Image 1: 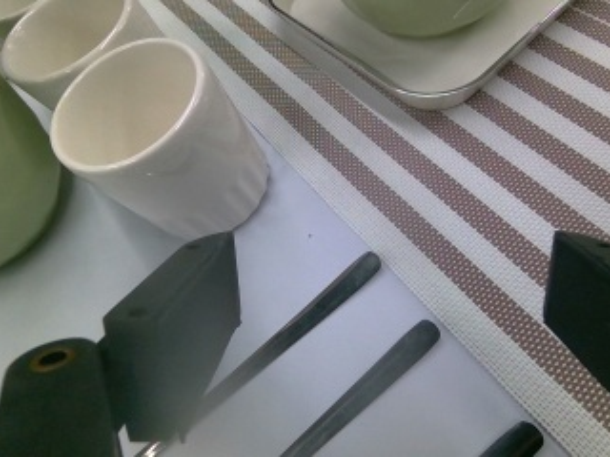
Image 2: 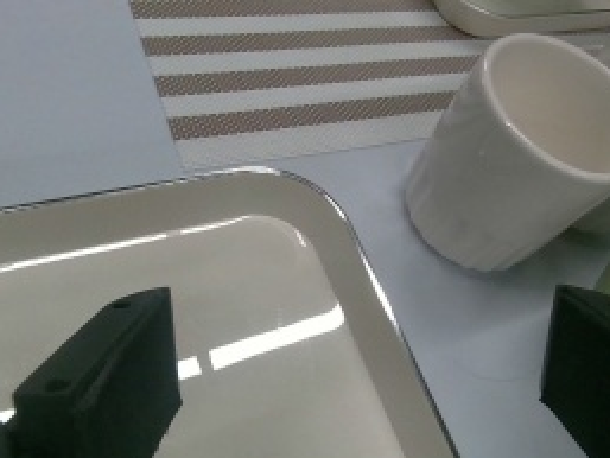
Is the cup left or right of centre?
Right
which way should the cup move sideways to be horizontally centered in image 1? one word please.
Right
